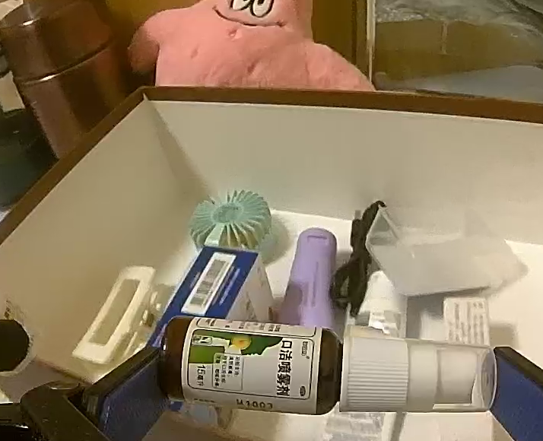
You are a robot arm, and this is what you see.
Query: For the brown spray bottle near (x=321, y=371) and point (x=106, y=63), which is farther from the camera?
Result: Point (x=106, y=63).
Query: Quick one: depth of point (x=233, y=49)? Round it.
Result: 45 cm.
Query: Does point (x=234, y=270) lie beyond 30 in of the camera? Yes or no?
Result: No.
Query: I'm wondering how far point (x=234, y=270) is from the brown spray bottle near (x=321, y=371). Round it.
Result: 21 cm.
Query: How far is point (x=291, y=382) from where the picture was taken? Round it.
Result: 12 cm.
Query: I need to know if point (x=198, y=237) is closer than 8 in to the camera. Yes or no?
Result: No.
